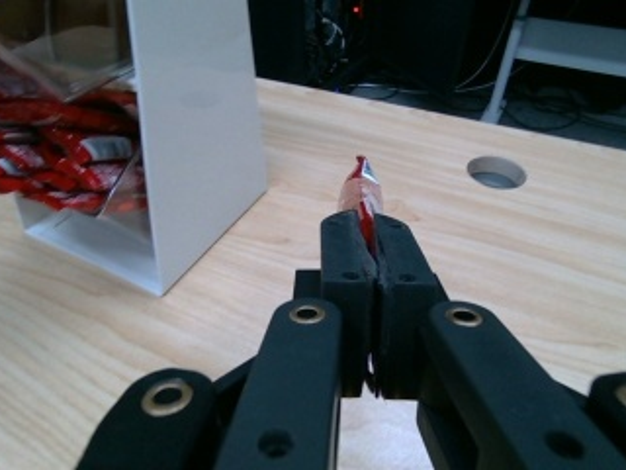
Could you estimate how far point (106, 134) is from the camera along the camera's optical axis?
233 millimetres

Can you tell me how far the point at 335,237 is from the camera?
98 millimetres

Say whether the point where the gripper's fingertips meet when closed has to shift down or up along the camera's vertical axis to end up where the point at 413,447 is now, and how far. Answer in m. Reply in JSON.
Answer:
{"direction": "down", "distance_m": 0.093}

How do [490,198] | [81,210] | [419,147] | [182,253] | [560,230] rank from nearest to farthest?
[81,210] < [182,253] < [560,230] < [490,198] < [419,147]

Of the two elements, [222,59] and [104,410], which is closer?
[104,410]

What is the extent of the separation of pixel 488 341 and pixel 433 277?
0.019 m

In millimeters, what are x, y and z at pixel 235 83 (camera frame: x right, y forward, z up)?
(-49, 272, 97)

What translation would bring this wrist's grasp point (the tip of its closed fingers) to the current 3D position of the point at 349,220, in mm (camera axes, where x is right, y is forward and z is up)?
(-3, 1, 12)

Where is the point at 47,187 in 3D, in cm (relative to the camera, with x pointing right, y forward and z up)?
(-13.3, 21.6, 2.4)

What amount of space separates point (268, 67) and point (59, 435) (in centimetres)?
144.9

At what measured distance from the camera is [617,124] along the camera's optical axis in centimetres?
165.4

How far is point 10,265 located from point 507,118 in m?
1.794

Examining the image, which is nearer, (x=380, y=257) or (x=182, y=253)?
(x=380, y=257)

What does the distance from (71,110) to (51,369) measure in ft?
0.462

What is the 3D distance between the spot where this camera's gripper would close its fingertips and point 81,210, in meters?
0.163

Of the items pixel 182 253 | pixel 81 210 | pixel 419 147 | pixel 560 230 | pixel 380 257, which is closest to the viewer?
pixel 380 257

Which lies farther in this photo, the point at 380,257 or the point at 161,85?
the point at 161,85

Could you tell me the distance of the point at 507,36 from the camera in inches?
64.82

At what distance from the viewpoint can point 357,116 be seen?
0.442 meters

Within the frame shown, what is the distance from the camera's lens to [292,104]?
464 millimetres

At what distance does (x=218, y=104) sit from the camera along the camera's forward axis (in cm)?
26.2

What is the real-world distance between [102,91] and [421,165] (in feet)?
0.852

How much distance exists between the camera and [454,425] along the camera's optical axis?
0.230ft

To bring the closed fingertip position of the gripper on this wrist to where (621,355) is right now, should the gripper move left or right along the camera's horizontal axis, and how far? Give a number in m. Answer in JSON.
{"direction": "right", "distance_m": 0.161}

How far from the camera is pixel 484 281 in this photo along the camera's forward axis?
10.82 inches

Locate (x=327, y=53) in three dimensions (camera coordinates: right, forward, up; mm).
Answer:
(62, 1752, 748)
